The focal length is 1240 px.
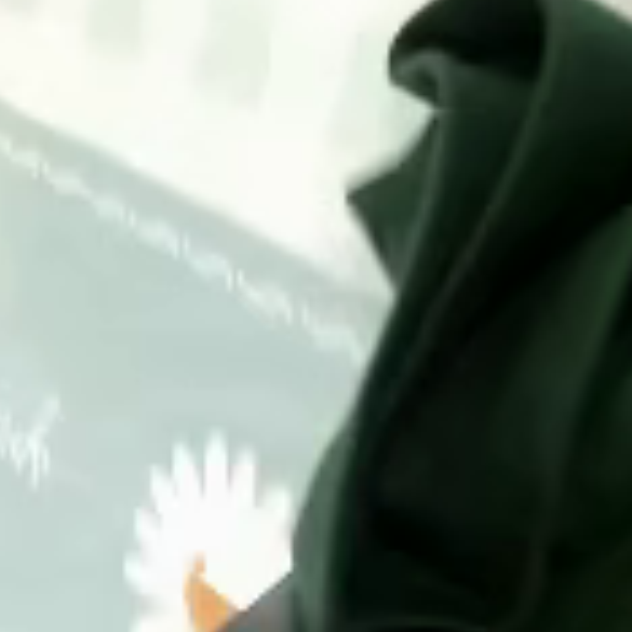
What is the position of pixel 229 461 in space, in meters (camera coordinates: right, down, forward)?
(-0.032, 0.055, 0.464)

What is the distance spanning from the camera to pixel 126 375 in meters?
0.514

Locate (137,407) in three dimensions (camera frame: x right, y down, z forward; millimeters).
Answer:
(-73, 38, 510)

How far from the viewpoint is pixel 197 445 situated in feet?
1.570

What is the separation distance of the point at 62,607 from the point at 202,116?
23.9cm

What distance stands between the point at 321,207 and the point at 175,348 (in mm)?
100

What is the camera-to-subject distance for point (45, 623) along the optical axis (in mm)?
573

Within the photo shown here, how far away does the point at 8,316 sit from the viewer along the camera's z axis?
1.932ft

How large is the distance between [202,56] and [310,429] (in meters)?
0.149

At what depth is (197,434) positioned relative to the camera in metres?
0.478

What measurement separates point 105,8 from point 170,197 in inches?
3.61

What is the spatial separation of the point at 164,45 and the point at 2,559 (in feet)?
0.879

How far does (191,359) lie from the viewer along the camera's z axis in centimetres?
48.0

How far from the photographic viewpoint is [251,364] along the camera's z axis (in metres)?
0.453

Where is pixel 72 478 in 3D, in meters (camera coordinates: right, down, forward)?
(-0.108, 0.072, 0.549)

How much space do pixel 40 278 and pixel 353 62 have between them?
21.9 cm

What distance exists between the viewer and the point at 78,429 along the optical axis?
0.544m

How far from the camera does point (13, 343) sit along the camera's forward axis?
0.586 metres
